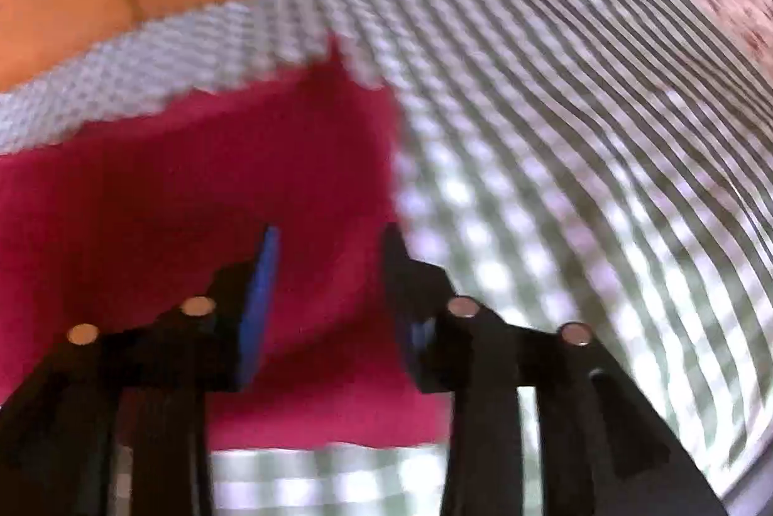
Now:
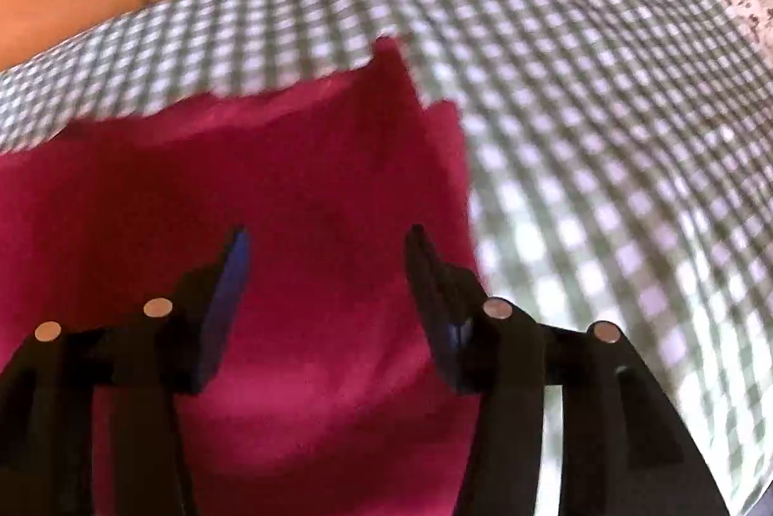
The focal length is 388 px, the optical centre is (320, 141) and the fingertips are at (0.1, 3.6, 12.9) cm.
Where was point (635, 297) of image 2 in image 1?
[565, 239]
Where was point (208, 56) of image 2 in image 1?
[196, 63]
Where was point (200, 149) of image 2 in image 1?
[188, 134]
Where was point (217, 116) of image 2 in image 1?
[205, 110]
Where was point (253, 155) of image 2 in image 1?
[229, 134]
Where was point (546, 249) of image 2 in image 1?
[474, 199]
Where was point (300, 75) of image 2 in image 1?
[270, 72]
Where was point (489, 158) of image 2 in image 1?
[424, 128]
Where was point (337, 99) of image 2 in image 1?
[297, 89]
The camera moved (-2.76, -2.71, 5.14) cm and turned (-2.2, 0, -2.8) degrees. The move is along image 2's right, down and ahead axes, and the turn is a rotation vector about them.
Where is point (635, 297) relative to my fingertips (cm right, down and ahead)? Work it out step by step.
In image 1: (565, 239)
Lens distortion: too large to triangulate
Depth ≈ 14.6 cm
Right of the camera ≈ 17.3 cm
Down from the camera ≈ 8.5 cm
From the fingertips = (right, down, depth) − fingertips = (17.3, 8.5, 14.6) − (0.1, 3.6, 12.9) = (17.2, 4.9, 1.7) cm
Would closing now pinch that exact spot? no
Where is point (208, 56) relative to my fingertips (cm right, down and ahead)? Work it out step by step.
In image 1: (196, 63)
Lens distortion: too large to triangulate
Depth ≈ 34.8 cm
Right of the camera ≈ -10.5 cm
Down from the camera ≈ -7.9 cm
From the fingertips = (right, down, depth) − fingertips = (-10.5, -7.9, 34.8) − (0.1, 3.6, 12.9) = (-10.6, -11.5, 21.9) cm
Would closing now pinch that exact spot? no
